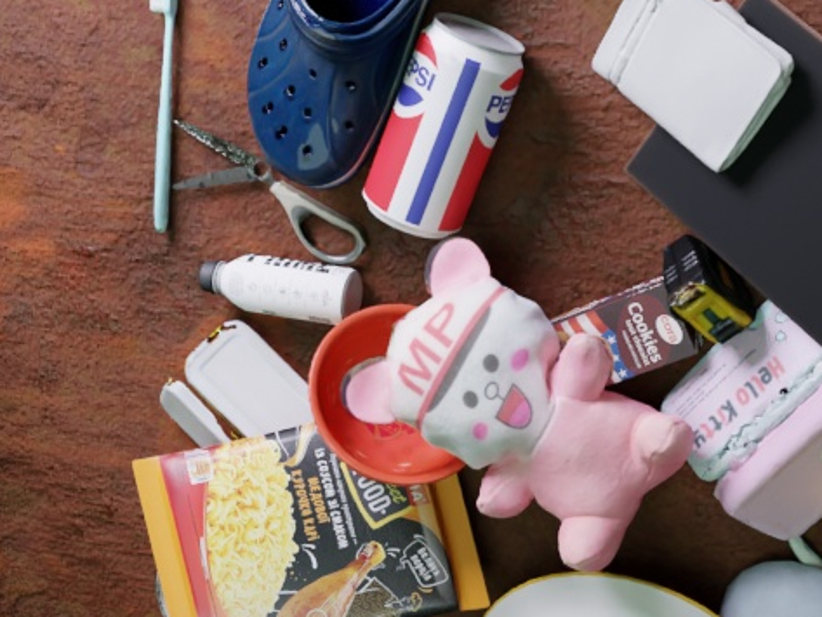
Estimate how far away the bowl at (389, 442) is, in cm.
110.1
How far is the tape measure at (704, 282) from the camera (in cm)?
101.6
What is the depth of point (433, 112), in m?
1.002
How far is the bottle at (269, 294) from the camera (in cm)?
113.2
